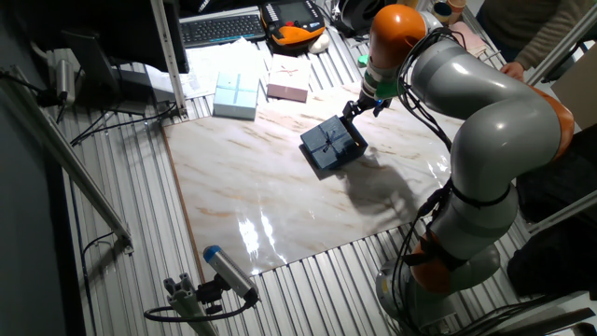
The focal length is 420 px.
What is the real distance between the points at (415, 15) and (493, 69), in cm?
24.1
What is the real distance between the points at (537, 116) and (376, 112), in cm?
65.3
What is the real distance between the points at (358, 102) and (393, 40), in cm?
30.0
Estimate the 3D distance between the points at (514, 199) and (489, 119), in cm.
19.4
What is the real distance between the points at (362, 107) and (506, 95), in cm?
51.8
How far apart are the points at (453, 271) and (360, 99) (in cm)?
54.9
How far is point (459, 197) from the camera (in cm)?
84.2
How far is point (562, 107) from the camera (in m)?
0.74
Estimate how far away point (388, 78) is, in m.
1.09
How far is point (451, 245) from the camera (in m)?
0.90
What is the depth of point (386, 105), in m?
1.30
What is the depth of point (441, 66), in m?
0.84
